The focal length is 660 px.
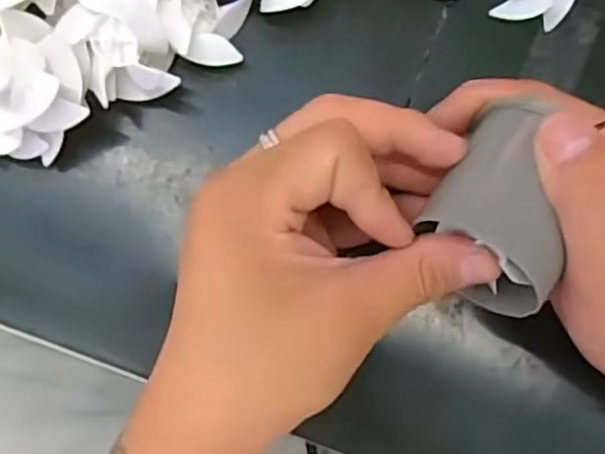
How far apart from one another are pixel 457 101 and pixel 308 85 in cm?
8.1

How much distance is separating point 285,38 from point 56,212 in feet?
0.388

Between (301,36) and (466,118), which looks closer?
(466,118)

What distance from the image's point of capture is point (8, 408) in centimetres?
39.2

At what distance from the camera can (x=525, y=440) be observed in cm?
28.2

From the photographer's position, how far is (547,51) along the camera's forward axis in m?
0.287

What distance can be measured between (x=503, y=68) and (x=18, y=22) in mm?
189

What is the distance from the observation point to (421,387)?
0.922ft

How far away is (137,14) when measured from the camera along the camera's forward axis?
24.4cm

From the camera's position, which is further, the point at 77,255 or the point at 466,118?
the point at 77,255

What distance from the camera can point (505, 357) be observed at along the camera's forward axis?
28.2 centimetres

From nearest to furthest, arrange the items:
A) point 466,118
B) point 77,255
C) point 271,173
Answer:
point 271,173 < point 466,118 < point 77,255

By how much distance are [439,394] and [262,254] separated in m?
0.123

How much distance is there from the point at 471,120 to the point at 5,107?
0.163 m

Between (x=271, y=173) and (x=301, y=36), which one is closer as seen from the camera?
(x=271, y=173)

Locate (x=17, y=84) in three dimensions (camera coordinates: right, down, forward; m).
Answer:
(-0.096, -0.048, 0.244)

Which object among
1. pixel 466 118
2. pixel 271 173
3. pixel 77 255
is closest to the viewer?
pixel 271 173

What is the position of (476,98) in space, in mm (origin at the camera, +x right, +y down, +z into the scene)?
(61, -44, 227)

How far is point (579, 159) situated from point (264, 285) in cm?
10.1

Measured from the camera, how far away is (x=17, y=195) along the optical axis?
0.282m

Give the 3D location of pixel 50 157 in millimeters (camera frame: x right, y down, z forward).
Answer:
(-96, -26, 274)

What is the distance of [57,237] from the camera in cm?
28.5

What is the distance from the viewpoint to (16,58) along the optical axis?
24.5 centimetres
